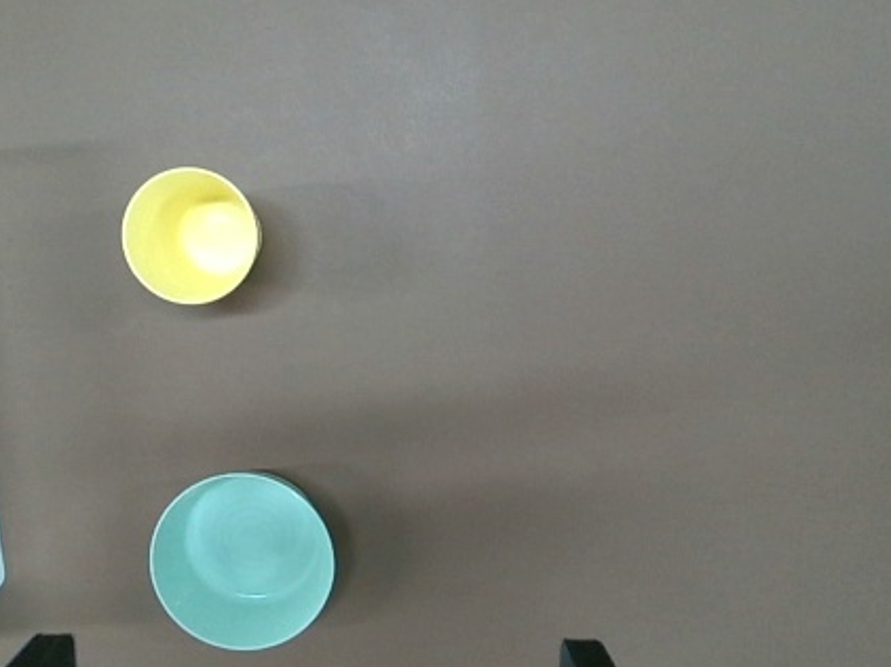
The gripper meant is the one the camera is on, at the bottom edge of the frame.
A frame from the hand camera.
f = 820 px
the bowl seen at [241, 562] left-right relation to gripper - left
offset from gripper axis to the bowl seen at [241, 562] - 8.5 centimetres left, then 13.1 centimetres down
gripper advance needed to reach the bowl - 40.8 centimetres
